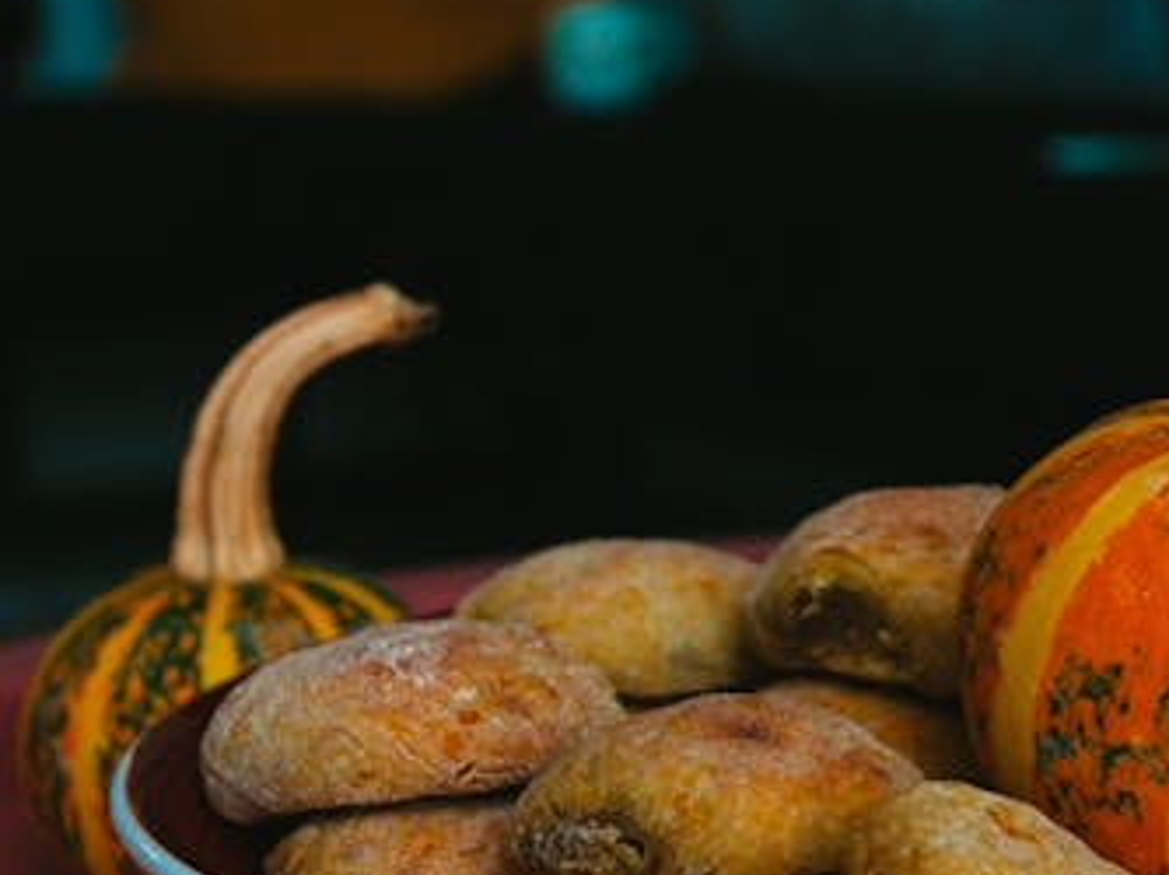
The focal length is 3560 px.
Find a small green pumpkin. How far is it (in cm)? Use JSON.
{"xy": [201, 593], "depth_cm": 61.9}
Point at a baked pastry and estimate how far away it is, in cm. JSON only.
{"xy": [397, 719], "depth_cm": 48.5}
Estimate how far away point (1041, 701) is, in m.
0.485
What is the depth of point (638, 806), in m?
0.451
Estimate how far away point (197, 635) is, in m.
0.608
